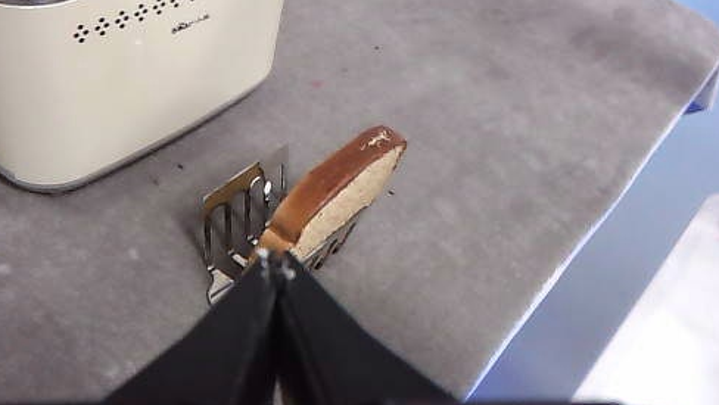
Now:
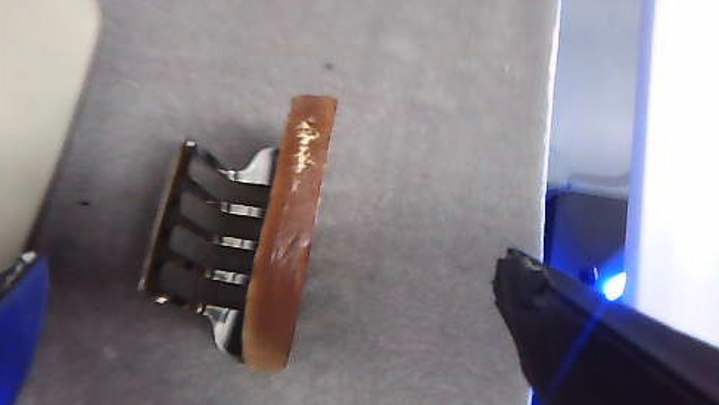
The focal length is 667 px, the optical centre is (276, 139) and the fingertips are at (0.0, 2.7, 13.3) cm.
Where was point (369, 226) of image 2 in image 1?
[357, 294]
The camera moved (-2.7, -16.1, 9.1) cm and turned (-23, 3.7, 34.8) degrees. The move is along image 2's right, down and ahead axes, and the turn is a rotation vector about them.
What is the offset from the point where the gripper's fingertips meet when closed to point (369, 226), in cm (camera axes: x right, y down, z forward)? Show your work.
In image 1: (357, 294)
Lens distortion: small
Corrected for the turn = (357, 294) rotated by (23, -3.7, -34.8) degrees = (309, -23)
Parallax in y = -23 - 226 = -249 px
Pixels from centre = -23 - 139 = -162 px
Depth = (focal length * move down - pixels from centre * move ahead) / parallax = (667 * (-16.1) - (-162) * 9.1) / (-249) = (-10738.7 - (-1474.2)) / (-249) = -9264.5 / (-249) = 37.2 cm
Right of the camera = (x - centre x) * depth / focal length = (369 - 276) * 37.2 / 667 = 5.2 cm
Down from the camera = (y - centre y) * depth / focal length = (226 - 139) * 37.2 / 667 = 4.9 cm
Offset = (right, down, depth) - fingertips = (5.2, 4.9, 37.2) - (0.0, 2.7, 13.3) = (5.2, 2.2, 23.9) cm
Is that point where the fingertips would close? no
